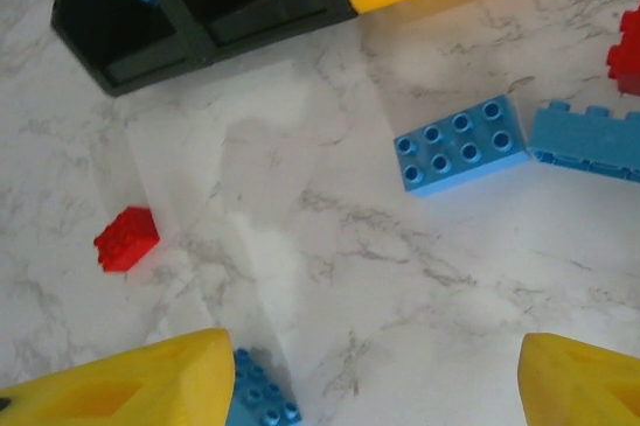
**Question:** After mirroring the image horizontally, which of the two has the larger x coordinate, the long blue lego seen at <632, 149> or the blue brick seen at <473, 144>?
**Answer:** the blue brick

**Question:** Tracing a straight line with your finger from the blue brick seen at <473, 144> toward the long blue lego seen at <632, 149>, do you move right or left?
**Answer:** right

